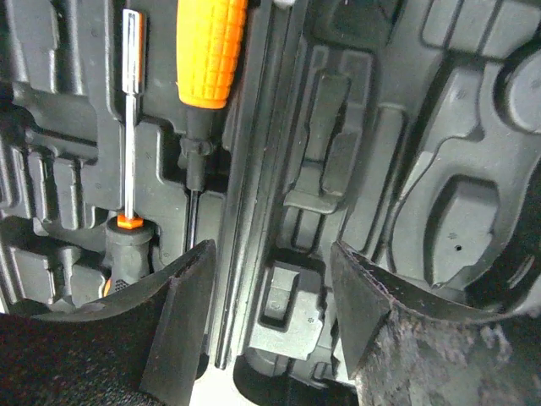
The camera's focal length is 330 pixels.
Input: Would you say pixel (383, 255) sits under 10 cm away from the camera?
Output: Nope
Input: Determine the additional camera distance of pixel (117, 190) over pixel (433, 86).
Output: Roughly 3.4 cm.
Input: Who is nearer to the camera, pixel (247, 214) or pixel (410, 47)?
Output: I'd say pixel (410, 47).
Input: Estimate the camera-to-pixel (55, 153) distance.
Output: 17.1 cm or so.
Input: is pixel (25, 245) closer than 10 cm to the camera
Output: Nope
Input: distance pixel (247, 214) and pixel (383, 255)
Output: It comes to 7.1 cm.
